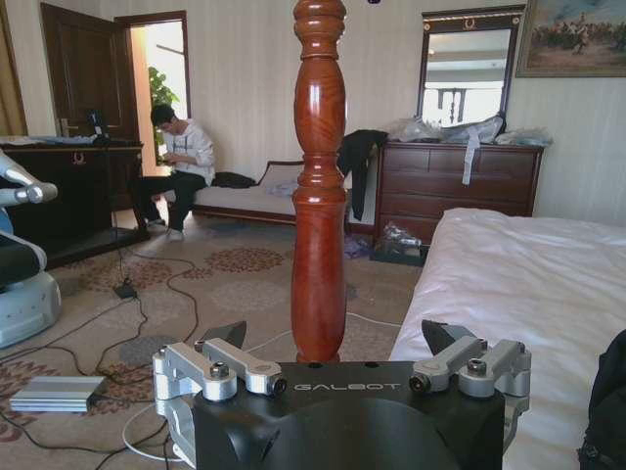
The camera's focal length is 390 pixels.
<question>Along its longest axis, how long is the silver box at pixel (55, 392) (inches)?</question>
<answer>10</answer>
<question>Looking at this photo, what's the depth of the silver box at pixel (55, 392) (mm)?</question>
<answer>1307</answer>
